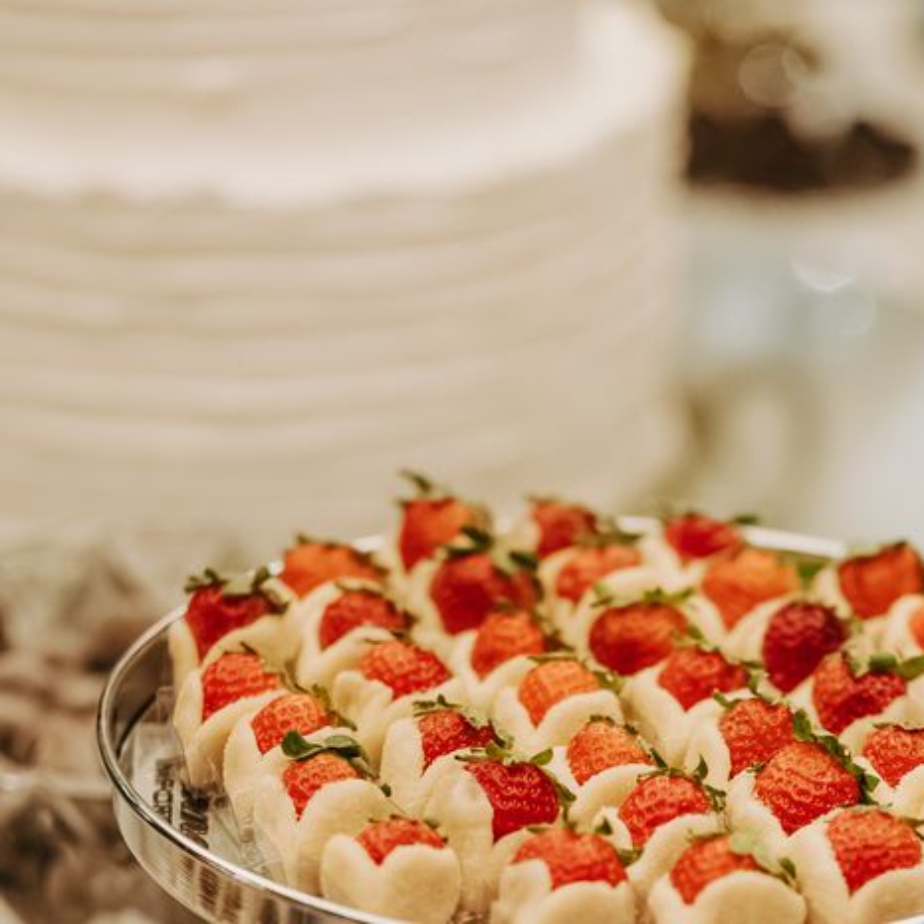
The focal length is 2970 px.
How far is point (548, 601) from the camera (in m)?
0.993
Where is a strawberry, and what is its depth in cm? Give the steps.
Position in the image: (574, 857)
Endpoints: (522, 845), (625, 869)
Span in pixels = √((625 − 522)² + (869 − 845)²) = 106 px
Real span ≈ 2.9 cm
Distance from the camera = focal length × real span / span in pixels = 2970 × 2.9 / 106 = 81.3 cm
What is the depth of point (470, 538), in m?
0.992
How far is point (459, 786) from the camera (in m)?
0.851
